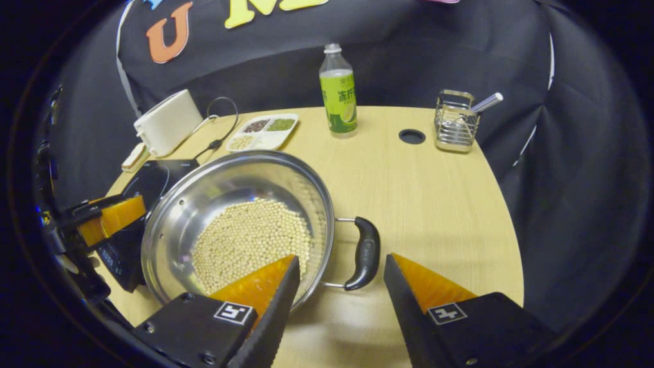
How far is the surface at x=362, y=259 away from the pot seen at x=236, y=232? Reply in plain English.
A straight line from the surface at x=362, y=259 to the pot seen at x=236, y=232 would be 20.0 cm long.
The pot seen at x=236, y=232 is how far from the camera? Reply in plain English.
The distance between the lens and the pot seen at x=236, y=232 is 28.1 cm.
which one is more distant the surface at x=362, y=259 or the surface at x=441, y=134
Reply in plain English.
Seen from the camera, of the surface at x=362, y=259 and the surface at x=441, y=134 the further one is the surface at x=441, y=134.
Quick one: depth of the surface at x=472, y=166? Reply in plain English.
The z-distance from the camera to the surface at x=472, y=166 is 30.6 cm.
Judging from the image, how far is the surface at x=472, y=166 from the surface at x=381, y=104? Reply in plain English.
The distance of the surface at x=472, y=166 from the surface at x=381, y=104 is about 40.4 cm.
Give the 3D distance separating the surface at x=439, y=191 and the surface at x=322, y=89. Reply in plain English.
Going straight from the surface at x=439, y=191 to the surface at x=322, y=89 covers 29.0 cm.
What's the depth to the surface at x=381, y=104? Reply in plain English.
The depth of the surface at x=381, y=104 is 60.4 cm.
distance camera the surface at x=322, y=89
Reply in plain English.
The z-distance from the camera to the surface at x=322, y=89 is 35.1 cm.
